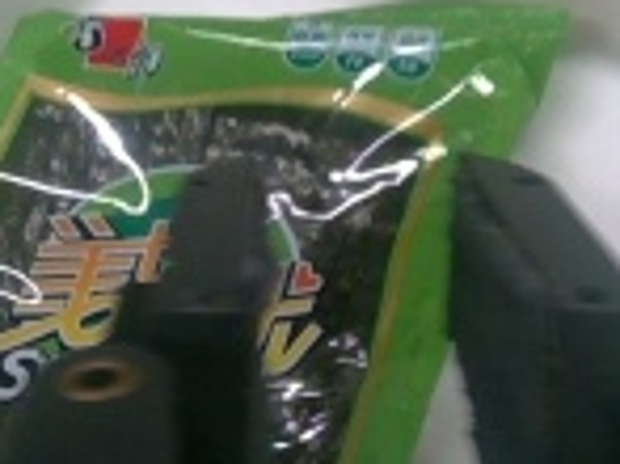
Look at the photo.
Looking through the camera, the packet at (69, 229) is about 0.165 meters away.
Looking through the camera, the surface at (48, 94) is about 0.179 meters away.
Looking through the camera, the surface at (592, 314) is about 0.075 meters away.
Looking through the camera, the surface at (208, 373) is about 0.078 meters away.
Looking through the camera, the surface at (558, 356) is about 0.076 meters away.
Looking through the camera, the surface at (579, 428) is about 0.077 meters away.
